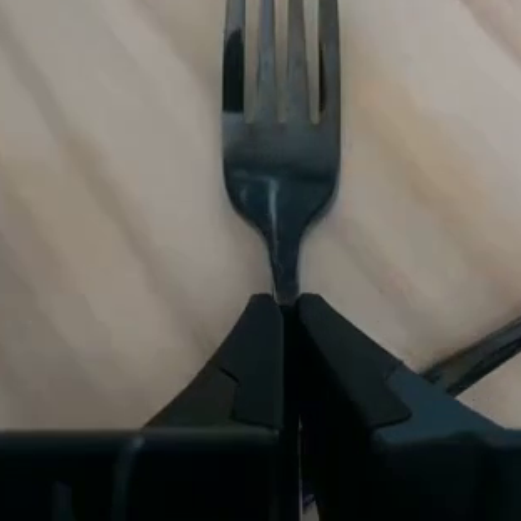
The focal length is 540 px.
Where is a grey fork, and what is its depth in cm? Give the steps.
Pixel: (281, 146)
Edges: (222, 112), (339, 112)
Size in the image = 339 − 222 = 117 px
Real size ≈ 2.5 cm
Distance = focal length × real size ÷ size in the image = 540 × 2.5 ÷ 117 = 11.5 cm
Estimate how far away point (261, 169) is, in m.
0.112
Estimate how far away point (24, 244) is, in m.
0.118
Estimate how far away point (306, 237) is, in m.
0.115
